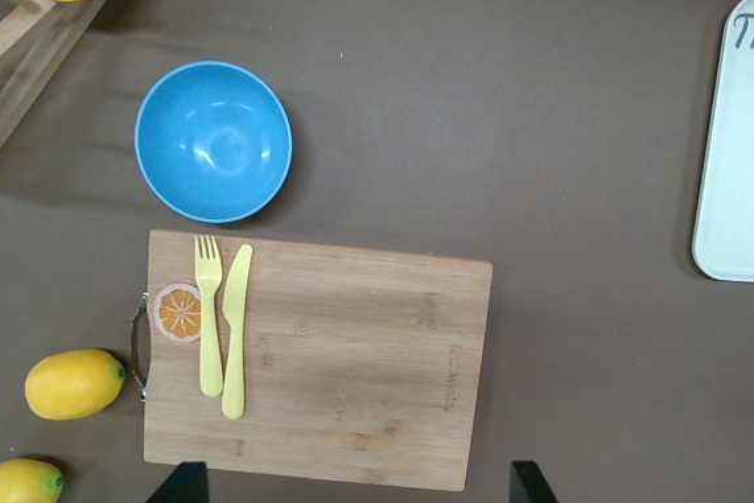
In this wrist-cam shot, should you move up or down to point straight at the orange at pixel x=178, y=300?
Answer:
Up
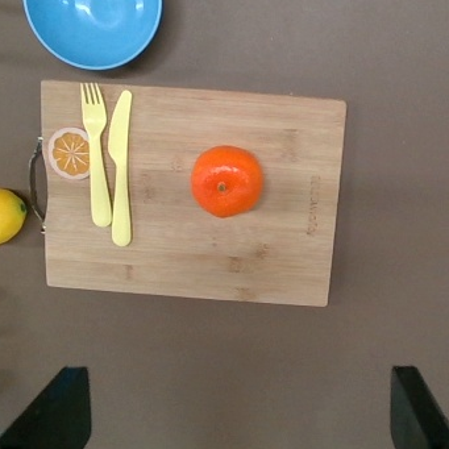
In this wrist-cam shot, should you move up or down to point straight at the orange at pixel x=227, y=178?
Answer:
Up
